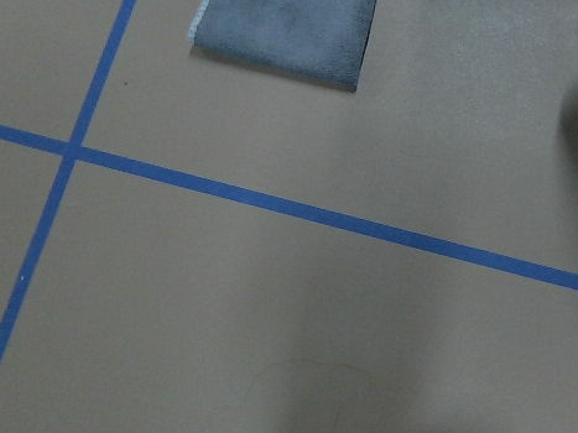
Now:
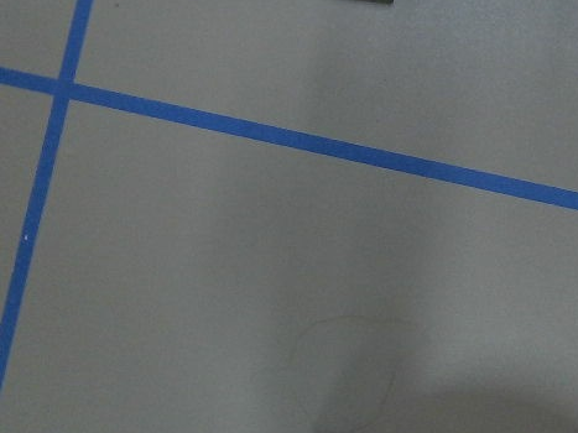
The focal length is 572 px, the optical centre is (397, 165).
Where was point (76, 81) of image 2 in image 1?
[83, 144]
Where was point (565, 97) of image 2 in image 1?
[496, 174]
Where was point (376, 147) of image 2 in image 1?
[336, 211]
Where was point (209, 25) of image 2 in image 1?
[202, 103]
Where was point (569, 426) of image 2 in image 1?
out of view
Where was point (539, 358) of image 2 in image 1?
[469, 403]
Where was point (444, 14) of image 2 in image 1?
[398, 102]
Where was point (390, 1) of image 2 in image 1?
[353, 90]
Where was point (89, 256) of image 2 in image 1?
[77, 298]
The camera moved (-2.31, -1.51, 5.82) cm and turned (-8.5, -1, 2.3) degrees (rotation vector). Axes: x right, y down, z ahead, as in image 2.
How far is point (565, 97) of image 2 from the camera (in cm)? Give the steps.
Same point in image 1: (496, 174)
Lens distortion: small
Corrected for the turn = (496, 174) rotated by (8.5, 1, -2.3) degrees = (506, 84)
Parallax in x = 506 − 565 = -59 px
Pixels from centre = 506 − 397 = 109 px
Depth = (focal length × move right − pixels from centre × move ahead) ÷ parallax = (572 × (-2.31) − 109 × 5.82) ÷ (-59) = (-1321.32 − 634.38) ÷ (-59) = -1955.7 ÷ (-59) = 33.1 cm
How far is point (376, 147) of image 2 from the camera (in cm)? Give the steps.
Same point in image 1: (336, 211)
Lens distortion: small
Corrected for the turn = (336, 211) rotated by (8.5, 1, -2.3) degrees = (346, 128)
Parallax in x = 346 − 376 = -30 px
Pixels from centre = 346 − 397 = -51 px
Depth = (focal length × move right − pixels from centre × move ahead) ÷ parallax = (572 × (-2.31) − (-51) × 5.82) ÷ (-30) = (-1321.32 − (-296.82)) ÷ (-30) = -1024.5 ÷ (-30) = 34.1 cm
